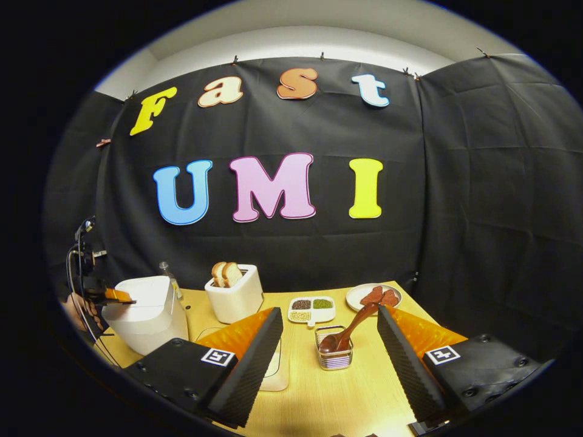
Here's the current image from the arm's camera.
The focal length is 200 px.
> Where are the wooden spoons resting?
The wooden spoons are resting in a small metal wire basket on the table.
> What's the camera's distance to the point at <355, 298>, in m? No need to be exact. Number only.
0.62
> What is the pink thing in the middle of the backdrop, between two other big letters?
A letter M
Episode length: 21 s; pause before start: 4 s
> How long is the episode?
21 s
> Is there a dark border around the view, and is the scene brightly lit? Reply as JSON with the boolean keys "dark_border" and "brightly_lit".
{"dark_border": true, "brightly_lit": true}
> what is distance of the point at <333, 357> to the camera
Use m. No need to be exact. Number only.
0.30
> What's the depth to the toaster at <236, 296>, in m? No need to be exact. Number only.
0.51
